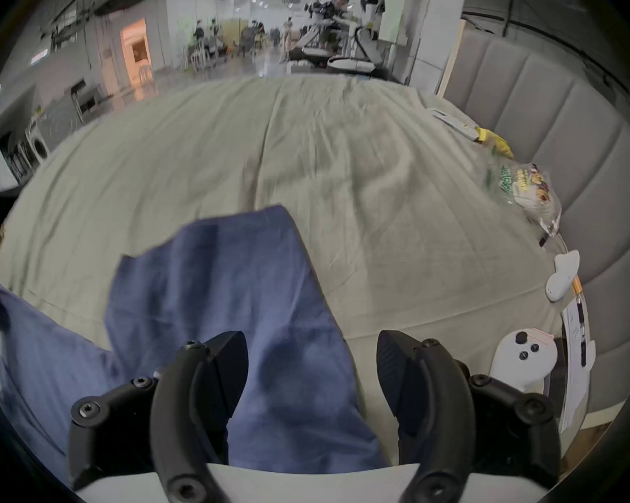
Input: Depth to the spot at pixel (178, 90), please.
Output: Roughly 469 millimeters.
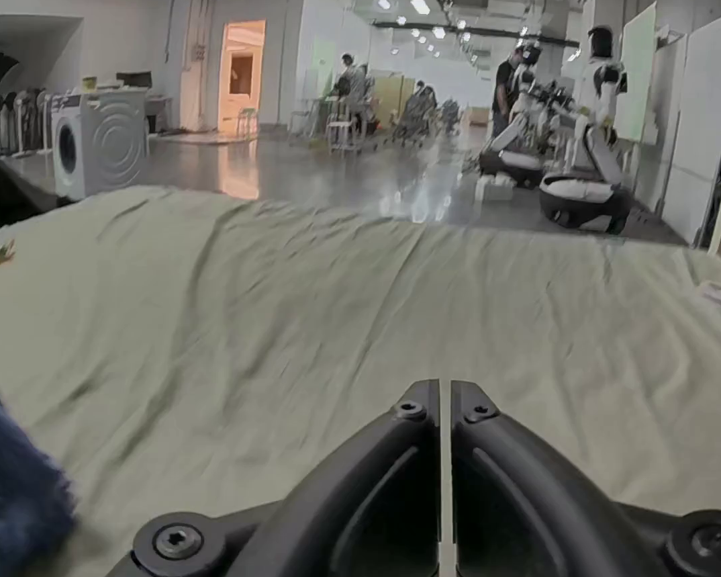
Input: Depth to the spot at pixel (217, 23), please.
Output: Roughly 6328 millimeters.
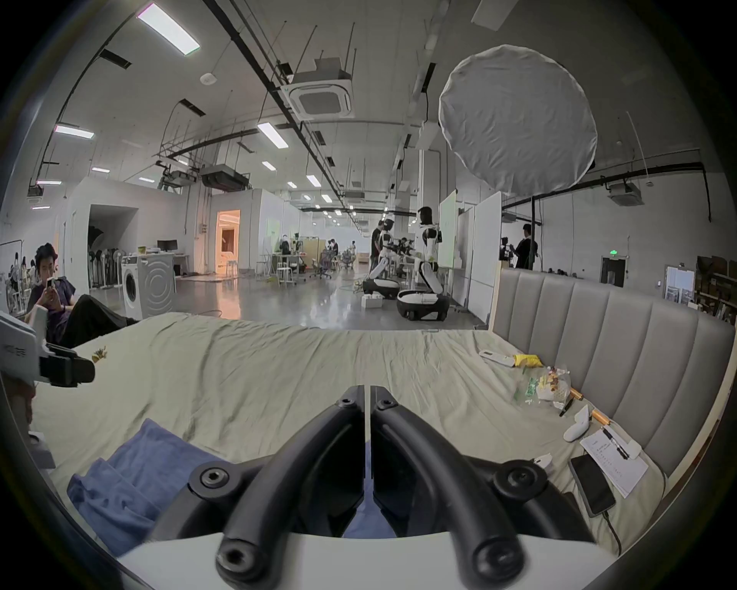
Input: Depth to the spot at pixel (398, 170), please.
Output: Roughly 6713 millimeters.
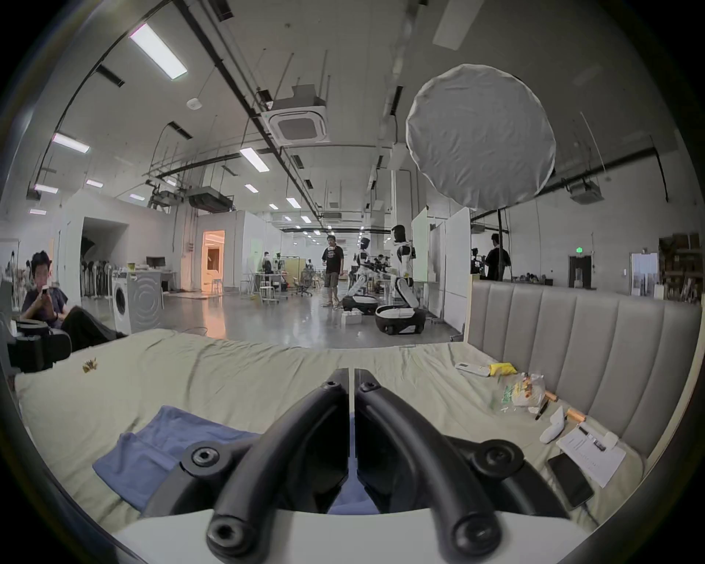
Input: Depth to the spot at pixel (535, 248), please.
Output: Roughly 5161 millimeters.
